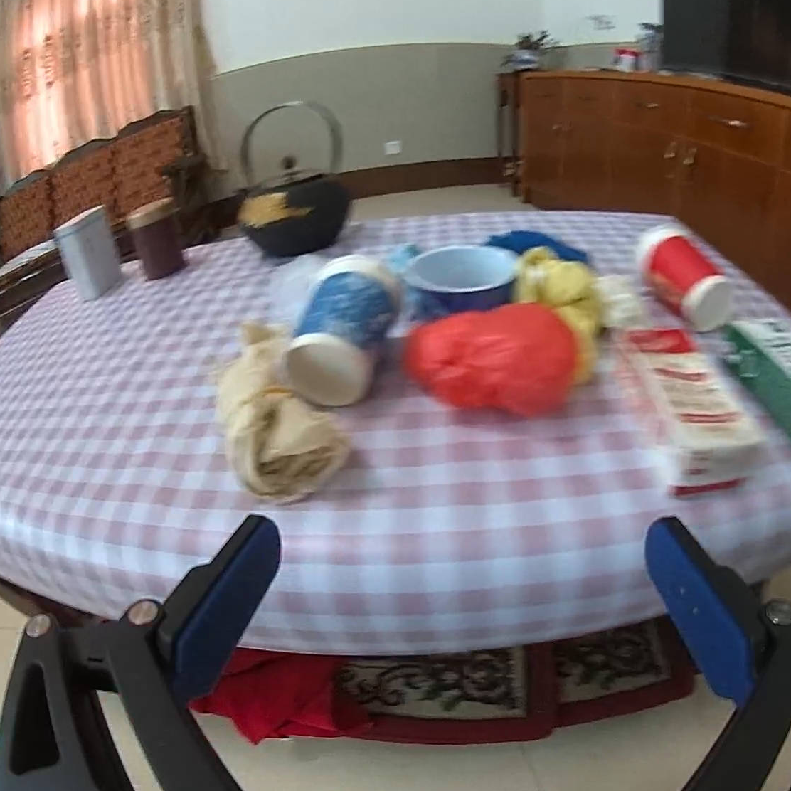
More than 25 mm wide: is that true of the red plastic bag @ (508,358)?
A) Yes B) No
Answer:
A
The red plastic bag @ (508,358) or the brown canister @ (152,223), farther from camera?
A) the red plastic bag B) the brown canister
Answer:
B
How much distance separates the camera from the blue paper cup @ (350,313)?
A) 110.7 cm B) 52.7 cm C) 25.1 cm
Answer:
C
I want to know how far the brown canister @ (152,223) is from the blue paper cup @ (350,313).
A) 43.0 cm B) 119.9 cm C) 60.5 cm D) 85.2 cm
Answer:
A
